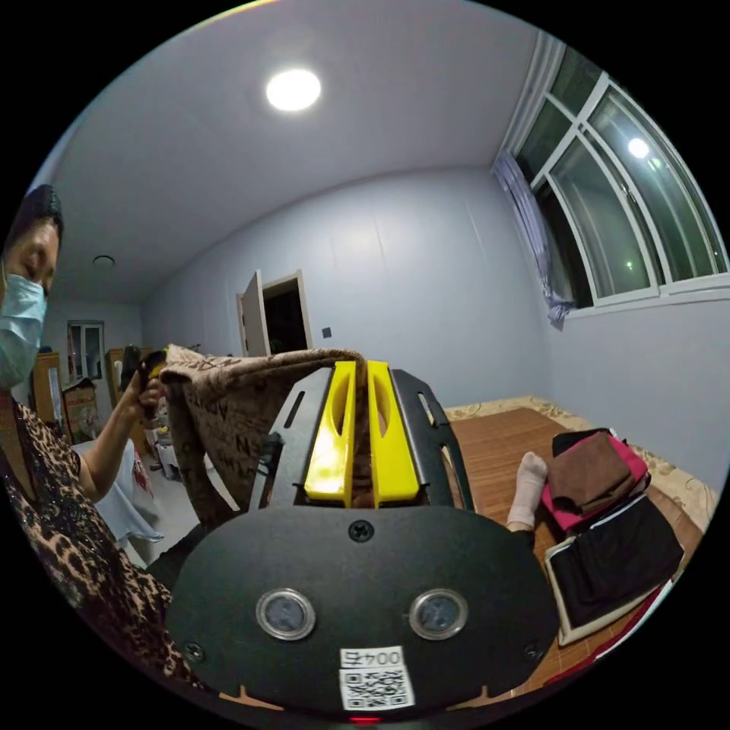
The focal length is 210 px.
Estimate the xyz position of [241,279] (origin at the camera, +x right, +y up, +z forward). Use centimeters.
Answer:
(-183.8, 135.6, 264.2)

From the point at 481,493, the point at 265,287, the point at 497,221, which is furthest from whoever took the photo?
the point at 265,287

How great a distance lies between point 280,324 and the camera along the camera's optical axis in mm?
2806

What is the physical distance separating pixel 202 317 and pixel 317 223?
2.393 meters

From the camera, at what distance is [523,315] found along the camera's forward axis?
1929 mm

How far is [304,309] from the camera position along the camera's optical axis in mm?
2467

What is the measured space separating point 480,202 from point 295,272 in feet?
7.989

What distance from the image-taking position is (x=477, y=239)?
194.1 centimetres

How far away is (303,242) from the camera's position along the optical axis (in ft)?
7.781

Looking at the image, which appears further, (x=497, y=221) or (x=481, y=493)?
(x=497, y=221)

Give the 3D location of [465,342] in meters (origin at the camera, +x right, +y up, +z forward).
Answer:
(1.027, 0.317, 2.102)

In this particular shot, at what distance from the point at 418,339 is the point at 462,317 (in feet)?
1.735

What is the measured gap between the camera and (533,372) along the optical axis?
1.965 m

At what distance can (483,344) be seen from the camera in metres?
2.063

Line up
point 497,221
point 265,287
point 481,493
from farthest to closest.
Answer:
point 265,287 → point 497,221 → point 481,493

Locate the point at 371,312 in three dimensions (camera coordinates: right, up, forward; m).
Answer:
(0.040, 0.653, 2.289)

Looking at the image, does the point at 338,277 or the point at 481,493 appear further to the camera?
the point at 338,277

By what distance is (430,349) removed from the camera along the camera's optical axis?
86.32 inches

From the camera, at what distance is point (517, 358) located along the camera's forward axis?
78.45 inches

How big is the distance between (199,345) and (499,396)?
4429mm

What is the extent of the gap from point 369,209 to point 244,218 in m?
1.901

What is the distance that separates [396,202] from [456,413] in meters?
2.410
